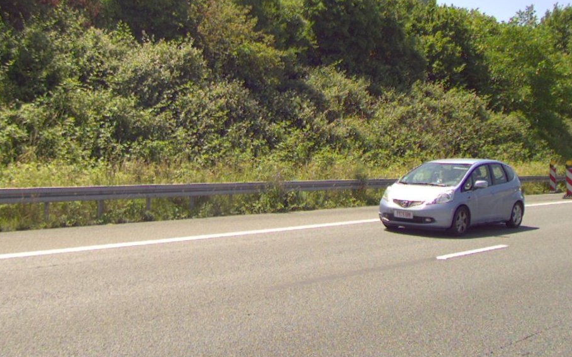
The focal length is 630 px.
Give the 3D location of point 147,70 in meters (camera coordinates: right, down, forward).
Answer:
(-4.76, -3.58, 21.12)

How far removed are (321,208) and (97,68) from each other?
9.01m

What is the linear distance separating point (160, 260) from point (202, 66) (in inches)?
624

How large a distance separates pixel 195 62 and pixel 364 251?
48.4 feet

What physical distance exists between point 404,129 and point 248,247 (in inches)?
746

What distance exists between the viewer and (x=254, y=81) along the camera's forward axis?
25480 millimetres

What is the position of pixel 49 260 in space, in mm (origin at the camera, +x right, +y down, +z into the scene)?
(-3316, 1113, 8546)

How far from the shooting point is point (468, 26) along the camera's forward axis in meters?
42.9

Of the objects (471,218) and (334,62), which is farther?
(334,62)

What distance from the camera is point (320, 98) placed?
28.6m

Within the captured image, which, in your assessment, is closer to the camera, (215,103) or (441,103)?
(215,103)

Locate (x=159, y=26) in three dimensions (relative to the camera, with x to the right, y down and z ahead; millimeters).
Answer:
(-5194, -5988, 25149)

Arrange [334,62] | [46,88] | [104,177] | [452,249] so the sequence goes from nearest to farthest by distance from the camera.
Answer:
[452,249] → [104,177] → [46,88] → [334,62]

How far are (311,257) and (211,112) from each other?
12841mm

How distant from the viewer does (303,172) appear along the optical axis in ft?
67.1

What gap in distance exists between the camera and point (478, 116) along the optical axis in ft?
115

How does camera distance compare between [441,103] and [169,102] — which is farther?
[441,103]

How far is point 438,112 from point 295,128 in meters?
12.5

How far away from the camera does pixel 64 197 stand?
13.1 meters

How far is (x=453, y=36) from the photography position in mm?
42450

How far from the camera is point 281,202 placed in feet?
55.9

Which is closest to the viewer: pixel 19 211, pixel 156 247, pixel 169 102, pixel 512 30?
pixel 156 247

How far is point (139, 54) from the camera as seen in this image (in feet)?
71.9
